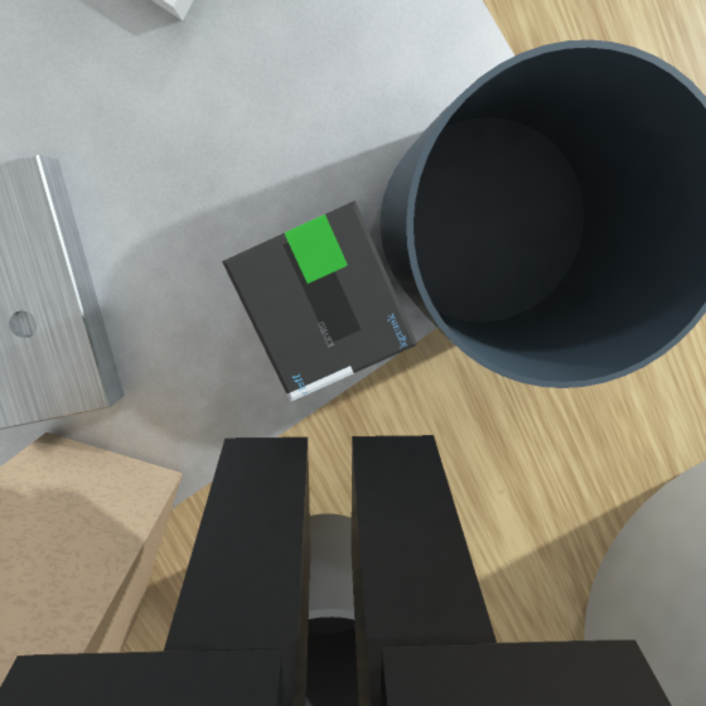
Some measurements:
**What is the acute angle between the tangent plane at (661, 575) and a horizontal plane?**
approximately 89 deg

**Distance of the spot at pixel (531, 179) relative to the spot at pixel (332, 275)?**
approximately 9.9 cm

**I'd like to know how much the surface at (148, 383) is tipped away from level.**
approximately 0 deg

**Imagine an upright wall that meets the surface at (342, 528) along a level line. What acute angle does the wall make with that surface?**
approximately 5 deg

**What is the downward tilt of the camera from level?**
approximately 78 deg

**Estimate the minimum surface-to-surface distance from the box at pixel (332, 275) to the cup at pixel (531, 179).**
approximately 0.5 cm

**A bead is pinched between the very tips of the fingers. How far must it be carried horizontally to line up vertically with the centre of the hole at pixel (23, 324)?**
approximately 8.7 cm

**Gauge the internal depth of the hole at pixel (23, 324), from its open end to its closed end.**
approximately 0.4 cm

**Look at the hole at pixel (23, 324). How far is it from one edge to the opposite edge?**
approximately 0.8 cm

